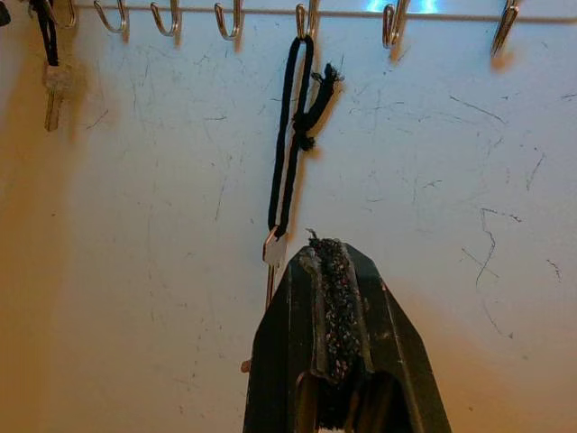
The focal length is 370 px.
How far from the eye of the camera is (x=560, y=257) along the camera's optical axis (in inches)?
5.35

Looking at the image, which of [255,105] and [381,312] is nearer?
[381,312]

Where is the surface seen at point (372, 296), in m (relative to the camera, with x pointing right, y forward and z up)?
(0.019, 0.082, -0.019)

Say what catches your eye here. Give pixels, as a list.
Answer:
- dark cord (51, 60)

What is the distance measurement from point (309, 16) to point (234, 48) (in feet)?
0.135

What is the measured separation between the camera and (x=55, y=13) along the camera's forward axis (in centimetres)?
22.2

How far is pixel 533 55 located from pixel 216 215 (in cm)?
15.6

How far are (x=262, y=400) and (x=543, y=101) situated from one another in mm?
139

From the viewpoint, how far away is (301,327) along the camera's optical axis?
0.075 meters

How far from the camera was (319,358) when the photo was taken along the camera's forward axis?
6.9cm

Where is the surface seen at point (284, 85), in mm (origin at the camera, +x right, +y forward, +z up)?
(-2, 170, 59)

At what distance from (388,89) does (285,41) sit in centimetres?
5.4

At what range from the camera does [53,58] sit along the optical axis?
0.223 m

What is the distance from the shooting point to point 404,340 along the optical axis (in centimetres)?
7.4

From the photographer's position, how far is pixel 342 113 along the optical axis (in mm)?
162

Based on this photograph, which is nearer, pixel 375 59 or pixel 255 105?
pixel 375 59

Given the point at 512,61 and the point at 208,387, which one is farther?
the point at 208,387

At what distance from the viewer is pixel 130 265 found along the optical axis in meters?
0.234
